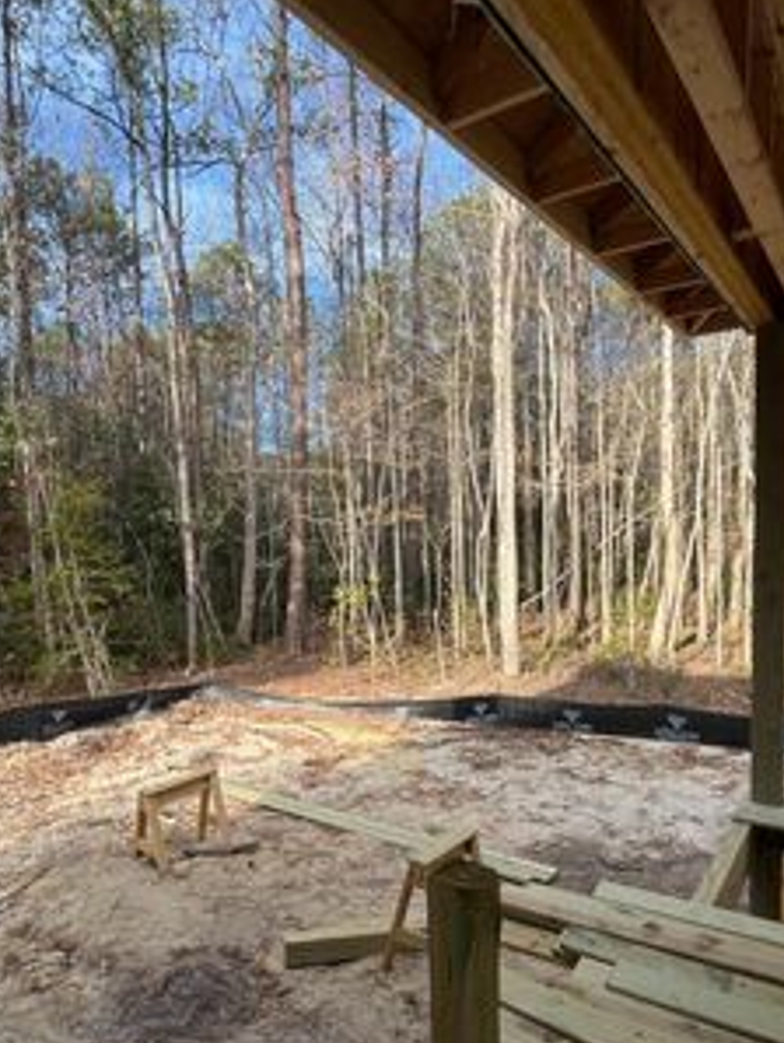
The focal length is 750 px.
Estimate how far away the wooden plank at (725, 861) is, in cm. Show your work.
Endpoints: (748, 826), (709, 905)
True span ≈ 30.1 cm
Span in the image = √((748 - 709)² + (905 - 826)²) = 88 px
Depth = focal length × true span / span in the image = 750 × 30.1 / 88 = 256.5 cm
